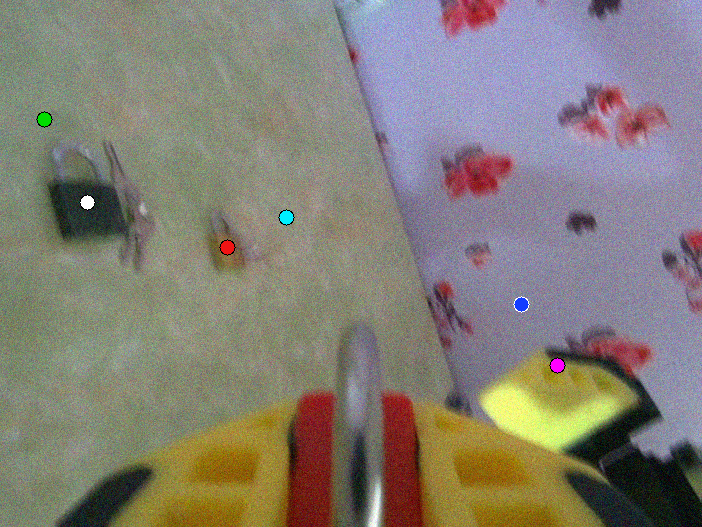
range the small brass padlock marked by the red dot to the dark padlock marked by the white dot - 10.3 cm
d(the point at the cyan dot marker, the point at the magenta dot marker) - 28.1 cm
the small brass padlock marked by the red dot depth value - 30.5 cm
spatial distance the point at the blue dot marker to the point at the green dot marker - 68.3 cm
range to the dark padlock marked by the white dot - 21.4 cm
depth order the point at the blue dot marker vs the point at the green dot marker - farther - the point at the blue dot marker
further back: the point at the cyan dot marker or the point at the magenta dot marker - the point at the cyan dot marker
